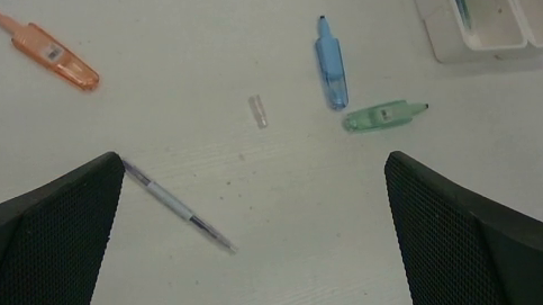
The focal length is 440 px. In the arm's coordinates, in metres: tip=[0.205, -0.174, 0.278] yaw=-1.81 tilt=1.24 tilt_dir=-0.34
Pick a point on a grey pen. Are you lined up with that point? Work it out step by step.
Grey pen: pixel (165, 197)
Going straight down, the gripper lands at: (172, 246)
Error right in the picture ≈ -0.011 m
Error up in the picture ≈ 0.042 m
Picture right, in the arm's axes = (cos(yaw), sin(yaw)) = (cos(-1.81), sin(-1.81)) = (-0.237, -0.972)
Picture up, in the arm's axes = (-sin(yaw), cos(yaw)) = (0.972, -0.237)
Move = error right · picture right + error up · picture up = -0.011 · (-0.237, -0.972) + 0.042 · (0.972, -0.237) = (0.043, 0.001) m
Goal = tip + move = (0.205, -0.174) + (0.043, 0.001) = (0.248, -0.173) m
Length of the move = √(0.043² + 0.001²) = 0.043 m
Lined up (within 0.02 m)? 0.043 ≥ 0.02, so no
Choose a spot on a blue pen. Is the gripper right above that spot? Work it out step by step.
Blue pen: pixel (327, 44)
Going straight down, the gripper lands at: (172, 246)
Error right in the picture ≈ 0.150 m
Error up in the picture ≈ 0.219 m
Picture right, in the arm's axes = (cos(yaw), sin(yaw)) = (cos(-1.81), sin(-1.81)) = (-0.237, -0.972)
Picture up, in the arm's axes = (-sin(yaw), cos(yaw)) = (0.972, -0.237)
Move = error right · picture right + error up · picture up = 0.150 · (-0.237, -0.972) + 0.219 · (0.972, -0.237) = (0.177, -0.198) m
Goal = tip + move = (0.205, -0.174) + (0.177, -0.198) = (0.382, -0.372) m
Length of the move = √(0.177² + (-0.198)²) = 0.266 m
Lined up (within 0.02 m)? 0.266 ≥ 0.02, so no
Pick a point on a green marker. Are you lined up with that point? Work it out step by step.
Green marker: pixel (387, 115)
Going straight down, the gripper lands at: (172, 246)
Error right in the picture ≈ 0.220 m
Error up in the picture ≈ 0.143 m
Picture right, in the arm's axes = (cos(yaw), sin(yaw)) = (cos(-1.81), sin(-1.81)) = (-0.237, -0.972)
Picture up, in the arm's axes = (-sin(yaw), cos(yaw)) = (0.972, -0.237)
Move = error right · picture right + error up · picture up = 0.220 · (-0.237, -0.972) + 0.143 · (0.972, -0.237) = (0.087, -0.248) m
Goal = tip + move = (0.205, -0.174) + (0.087, -0.248) = (0.292, -0.422) m
Length of the move = √(0.087² + (-0.248)²) = 0.263 m
Lined up (within 0.02 m)? 0.263 ≥ 0.02, so no
